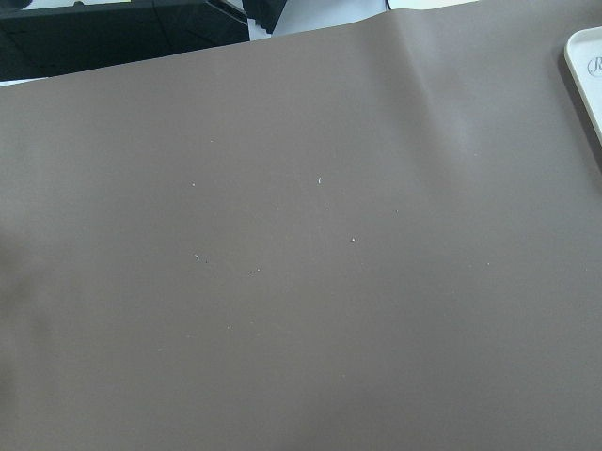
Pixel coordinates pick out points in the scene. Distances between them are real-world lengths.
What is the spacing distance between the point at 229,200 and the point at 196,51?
20.5 cm

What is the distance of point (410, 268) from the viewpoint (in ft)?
1.604

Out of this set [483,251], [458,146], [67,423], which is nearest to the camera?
[67,423]

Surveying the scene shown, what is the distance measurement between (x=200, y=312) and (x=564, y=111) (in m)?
0.503

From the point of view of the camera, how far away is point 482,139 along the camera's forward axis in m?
0.532

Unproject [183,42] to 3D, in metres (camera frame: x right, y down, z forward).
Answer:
(-0.153, -0.242, 0.570)

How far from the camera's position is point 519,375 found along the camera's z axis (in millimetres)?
464

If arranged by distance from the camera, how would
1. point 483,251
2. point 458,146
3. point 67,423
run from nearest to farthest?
point 67,423 → point 483,251 → point 458,146

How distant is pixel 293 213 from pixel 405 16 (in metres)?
0.308

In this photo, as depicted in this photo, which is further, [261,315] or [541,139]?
[541,139]

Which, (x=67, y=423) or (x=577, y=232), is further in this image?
(x=577, y=232)

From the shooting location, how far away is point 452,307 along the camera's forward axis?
1.573ft

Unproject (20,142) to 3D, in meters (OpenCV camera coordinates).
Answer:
(-0.330, -0.101, 0.511)

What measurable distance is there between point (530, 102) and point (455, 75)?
0.098 meters

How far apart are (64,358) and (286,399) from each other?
0.234 m

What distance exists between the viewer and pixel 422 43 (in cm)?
56.3

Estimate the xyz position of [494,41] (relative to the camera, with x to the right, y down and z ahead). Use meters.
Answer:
(0.251, -0.243, 0.568)

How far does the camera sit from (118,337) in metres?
0.460

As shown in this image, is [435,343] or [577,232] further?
[577,232]

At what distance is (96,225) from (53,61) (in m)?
0.250

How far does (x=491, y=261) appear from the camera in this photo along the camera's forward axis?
494 millimetres

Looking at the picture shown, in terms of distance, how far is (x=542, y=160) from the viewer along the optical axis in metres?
0.528

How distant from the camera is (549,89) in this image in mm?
552
